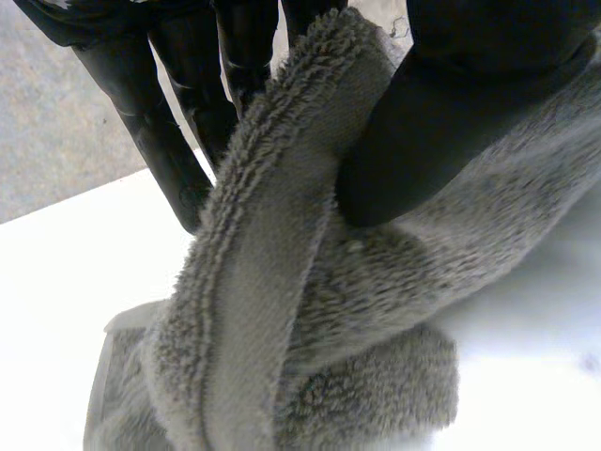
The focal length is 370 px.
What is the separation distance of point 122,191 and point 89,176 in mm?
95

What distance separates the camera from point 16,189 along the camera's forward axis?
0.60 meters

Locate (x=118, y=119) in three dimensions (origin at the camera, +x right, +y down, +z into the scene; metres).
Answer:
(-0.313, -0.187, 0.628)

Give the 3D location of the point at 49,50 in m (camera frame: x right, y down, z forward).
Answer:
(-0.382, -0.270, 0.553)

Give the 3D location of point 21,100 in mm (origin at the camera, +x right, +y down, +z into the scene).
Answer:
(-429, -197, 560)

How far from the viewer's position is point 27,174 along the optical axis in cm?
59.8

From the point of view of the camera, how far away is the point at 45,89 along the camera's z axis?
568 millimetres

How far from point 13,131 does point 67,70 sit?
125 millimetres

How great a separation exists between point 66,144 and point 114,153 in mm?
72

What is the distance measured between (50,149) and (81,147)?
0.04 metres

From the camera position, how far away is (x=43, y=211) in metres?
0.60

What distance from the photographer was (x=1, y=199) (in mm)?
594

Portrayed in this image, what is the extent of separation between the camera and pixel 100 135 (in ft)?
2.05

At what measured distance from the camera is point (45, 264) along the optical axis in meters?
0.43

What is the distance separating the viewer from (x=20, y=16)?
1.728 feet

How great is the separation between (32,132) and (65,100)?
72 millimetres

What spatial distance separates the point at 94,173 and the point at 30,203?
11.1cm

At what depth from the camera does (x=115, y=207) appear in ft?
1.77
